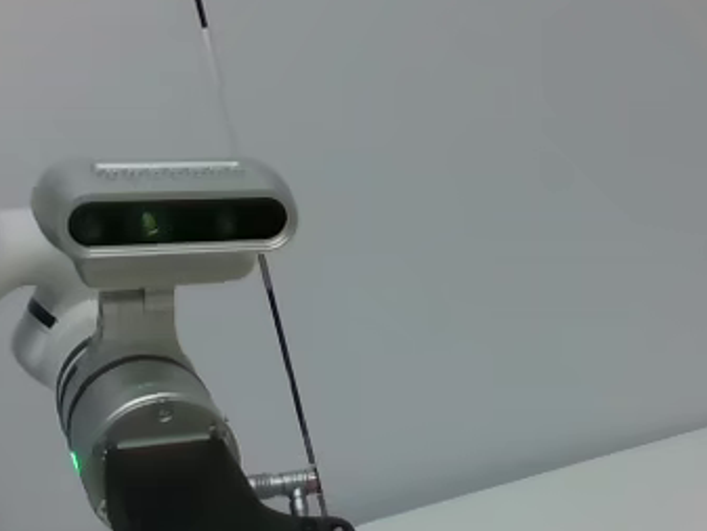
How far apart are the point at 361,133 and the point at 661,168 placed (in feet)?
0.690

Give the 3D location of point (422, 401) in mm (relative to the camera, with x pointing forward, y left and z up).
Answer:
(881, -48, -95)

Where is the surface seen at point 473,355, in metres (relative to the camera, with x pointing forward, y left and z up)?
(0.880, -0.083, -0.063)

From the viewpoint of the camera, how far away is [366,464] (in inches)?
34.69

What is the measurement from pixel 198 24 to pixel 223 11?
0.060 ft

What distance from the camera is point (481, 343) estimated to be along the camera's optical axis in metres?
0.880

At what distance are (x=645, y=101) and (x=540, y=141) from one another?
78 millimetres

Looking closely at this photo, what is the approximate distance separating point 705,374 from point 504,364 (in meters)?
0.146

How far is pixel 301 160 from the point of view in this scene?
2.789 feet

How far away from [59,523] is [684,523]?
40.1cm

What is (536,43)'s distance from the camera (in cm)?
86.2

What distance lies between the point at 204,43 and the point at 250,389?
0.233 meters

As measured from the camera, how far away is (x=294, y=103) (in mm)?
845

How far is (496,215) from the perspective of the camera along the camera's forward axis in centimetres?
87.0

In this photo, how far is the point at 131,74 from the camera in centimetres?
82.6

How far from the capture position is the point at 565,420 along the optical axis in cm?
89.2

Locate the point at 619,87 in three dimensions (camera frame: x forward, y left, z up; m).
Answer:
(0.872, -0.182, 0.121)

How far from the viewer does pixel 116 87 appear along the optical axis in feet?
2.707
